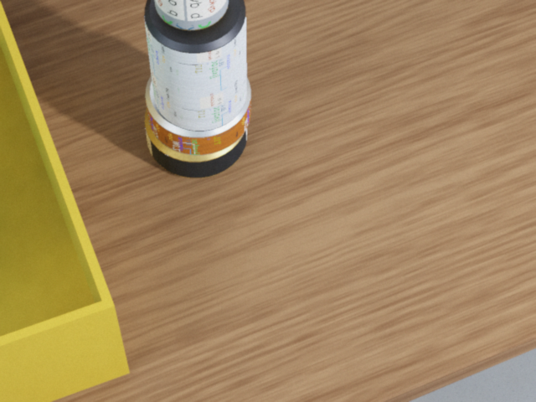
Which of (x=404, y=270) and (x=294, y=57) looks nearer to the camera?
(x=404, y=270)

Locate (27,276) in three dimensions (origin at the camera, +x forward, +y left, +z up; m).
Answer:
(0.990, 0.191, -0.060)

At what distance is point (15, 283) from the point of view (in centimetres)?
98.7

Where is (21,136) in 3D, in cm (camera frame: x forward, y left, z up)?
(105.6, 20.9, 5.5)

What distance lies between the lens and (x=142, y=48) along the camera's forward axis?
1107 millimetres

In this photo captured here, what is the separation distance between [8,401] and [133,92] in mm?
305

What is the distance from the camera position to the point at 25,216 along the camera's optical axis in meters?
1.017

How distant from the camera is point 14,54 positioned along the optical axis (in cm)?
95.4

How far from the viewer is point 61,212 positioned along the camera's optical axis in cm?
101.9

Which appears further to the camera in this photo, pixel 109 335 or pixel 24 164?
pixel 24 164

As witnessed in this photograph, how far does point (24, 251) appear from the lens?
3.284 feet

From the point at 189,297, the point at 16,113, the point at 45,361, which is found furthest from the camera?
the point at 16,113

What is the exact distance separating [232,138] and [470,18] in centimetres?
27.1

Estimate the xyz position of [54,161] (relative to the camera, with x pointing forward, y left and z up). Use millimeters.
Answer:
(906, 155, 29)

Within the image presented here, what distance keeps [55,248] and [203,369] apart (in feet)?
0.523

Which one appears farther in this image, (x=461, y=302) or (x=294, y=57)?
(x=294, y=57)

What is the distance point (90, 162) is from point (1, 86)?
111 millimetres

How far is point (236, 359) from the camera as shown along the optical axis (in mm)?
959

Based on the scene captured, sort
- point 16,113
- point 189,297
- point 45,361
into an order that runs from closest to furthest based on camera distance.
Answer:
point 45,361
point 189,297
point 16,113

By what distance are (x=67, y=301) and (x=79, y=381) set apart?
0.076 meters

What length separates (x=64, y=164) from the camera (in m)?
1.046

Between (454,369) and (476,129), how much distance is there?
0.733 ft

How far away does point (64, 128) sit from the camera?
1.064 meters
